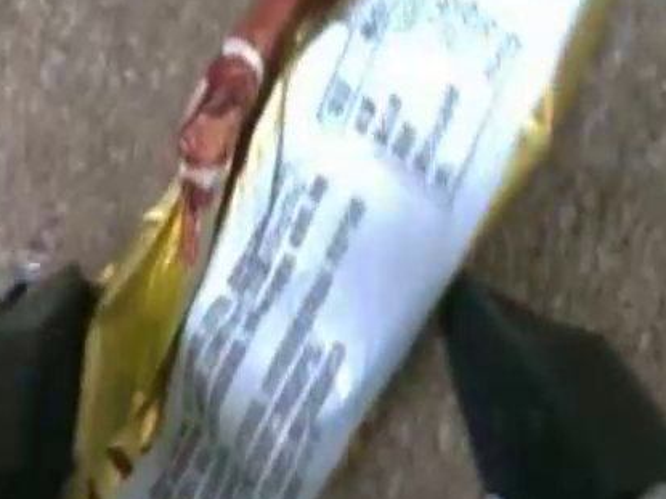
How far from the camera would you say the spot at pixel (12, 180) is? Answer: 0.144 metres
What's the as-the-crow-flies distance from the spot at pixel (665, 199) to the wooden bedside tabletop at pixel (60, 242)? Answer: I can't find the wooden bedside tabletop in this picture.
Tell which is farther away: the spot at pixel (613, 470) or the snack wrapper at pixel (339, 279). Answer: The snack wrapper at pixel (339, 279)
